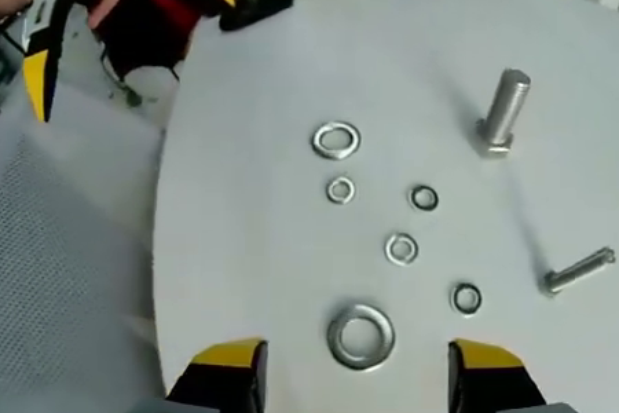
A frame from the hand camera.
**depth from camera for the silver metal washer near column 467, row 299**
0.148 metres

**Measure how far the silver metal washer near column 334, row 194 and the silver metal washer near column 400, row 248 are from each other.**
0.054 metres

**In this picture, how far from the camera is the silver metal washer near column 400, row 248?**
0.166 metres

